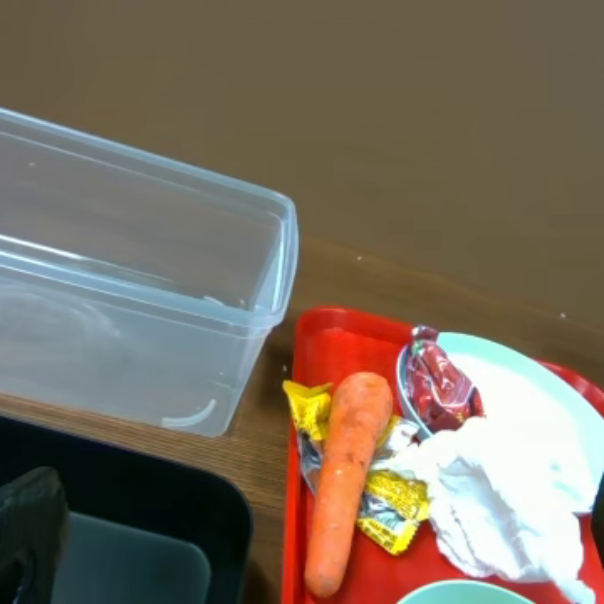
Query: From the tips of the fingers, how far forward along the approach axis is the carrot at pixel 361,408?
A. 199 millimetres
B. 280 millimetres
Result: A
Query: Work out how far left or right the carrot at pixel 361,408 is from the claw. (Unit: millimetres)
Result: 17 millimetres right.
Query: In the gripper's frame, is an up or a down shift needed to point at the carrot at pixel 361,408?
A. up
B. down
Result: B
